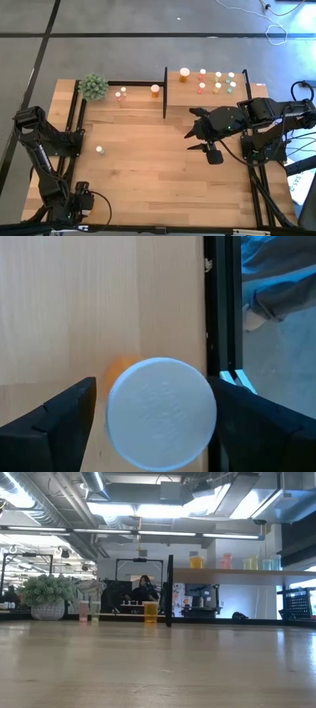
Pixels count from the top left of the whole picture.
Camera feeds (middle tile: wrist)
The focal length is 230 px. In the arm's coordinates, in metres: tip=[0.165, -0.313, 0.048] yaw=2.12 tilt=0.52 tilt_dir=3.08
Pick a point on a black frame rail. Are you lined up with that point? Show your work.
Black frame rail: pixel (222, 298)
Going straight down, the gripper lands at: (147, 388)
Error right in the picture ≈ 0.068 m
Error up in the picture ≈ 0.058 m
Picture right, in the arm's axes = (cos(yaw), sin(yaw)) = (cos(2.12), sin(2.12)) = (-0.522, 0.853)
Picture up, in the arm's axes = (-sin(yaw), cos(yaw)) = (-0.853, -0.522)
Move = error right × picture right + error up × picture up = 0.068 × (-0.522, 0.853) + 0.058 × (-0.853, -0.522) = (-0.085, 0.028) m
Goal = tip + move = (0.165, -0.313) + (-0.085, 0.028) = (0.080, -0.285) m
Length of the move = √((-0.085)² + 0.028²) = 0.089 m
Lined up (within 0.02 m)? 0.089 ≥ 0.02, so no
